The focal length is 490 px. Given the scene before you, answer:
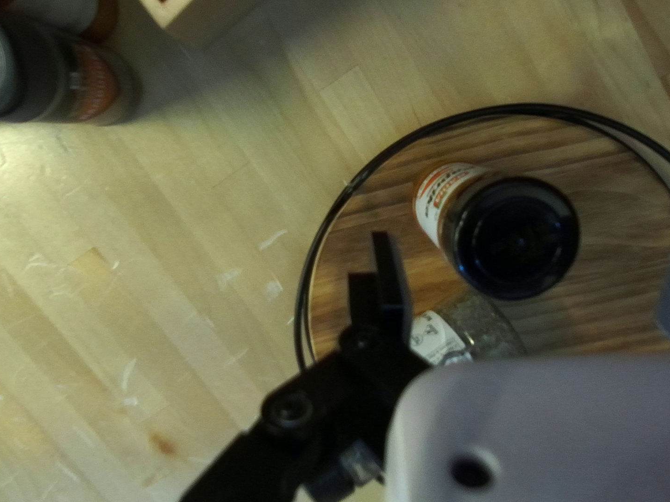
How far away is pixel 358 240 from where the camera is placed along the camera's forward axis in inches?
10.95

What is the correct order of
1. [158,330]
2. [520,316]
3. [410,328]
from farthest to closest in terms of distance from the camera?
[158,330] → [520,316] → [410,328]

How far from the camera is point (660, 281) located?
0.28m

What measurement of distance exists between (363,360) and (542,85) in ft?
0.80

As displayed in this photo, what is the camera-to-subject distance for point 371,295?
4.95 inches

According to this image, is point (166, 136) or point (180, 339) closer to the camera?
point (166, 136)

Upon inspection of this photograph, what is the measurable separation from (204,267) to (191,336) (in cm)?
4.8

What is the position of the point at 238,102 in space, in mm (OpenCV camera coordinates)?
(-56, -87, 285)

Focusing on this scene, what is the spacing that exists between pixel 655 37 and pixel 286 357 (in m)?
0.29

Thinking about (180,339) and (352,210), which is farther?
(180,339)

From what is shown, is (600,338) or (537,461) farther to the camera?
(600,338)

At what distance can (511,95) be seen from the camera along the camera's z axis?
0.928 feet

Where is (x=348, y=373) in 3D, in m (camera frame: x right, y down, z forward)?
(0.003, 0.025, 0.102)

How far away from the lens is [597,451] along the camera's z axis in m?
0.07

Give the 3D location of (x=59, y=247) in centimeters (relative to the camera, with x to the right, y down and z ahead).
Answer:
(-17.3, -0.2, 30.7)

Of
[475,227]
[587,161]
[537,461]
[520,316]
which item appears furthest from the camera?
[520,316]

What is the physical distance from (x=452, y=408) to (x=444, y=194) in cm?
13.6

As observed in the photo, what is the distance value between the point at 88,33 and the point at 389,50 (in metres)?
0.16

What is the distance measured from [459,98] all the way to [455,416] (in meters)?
0.25

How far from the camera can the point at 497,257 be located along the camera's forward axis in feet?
0.55

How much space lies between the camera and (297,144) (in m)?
0.29

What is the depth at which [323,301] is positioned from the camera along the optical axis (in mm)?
287

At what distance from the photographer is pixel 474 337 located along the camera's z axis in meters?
0.23
